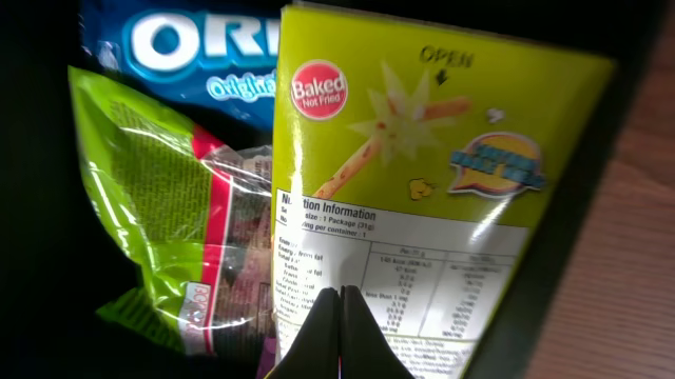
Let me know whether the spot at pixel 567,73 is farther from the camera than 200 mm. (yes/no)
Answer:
no
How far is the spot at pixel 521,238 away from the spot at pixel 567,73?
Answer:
46 mm
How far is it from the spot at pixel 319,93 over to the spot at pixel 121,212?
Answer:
110 mm
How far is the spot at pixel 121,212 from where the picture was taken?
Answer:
144 mm
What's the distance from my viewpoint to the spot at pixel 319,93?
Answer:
84 mm
